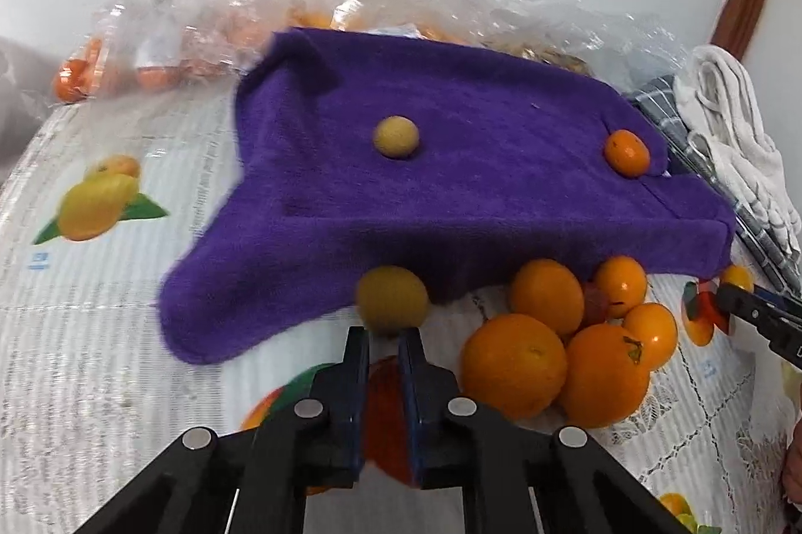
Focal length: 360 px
distance camera to the purple towel (inches) = 8
the small yellow-green fruit at (395, 134) depth (from camera) (inches) = 7
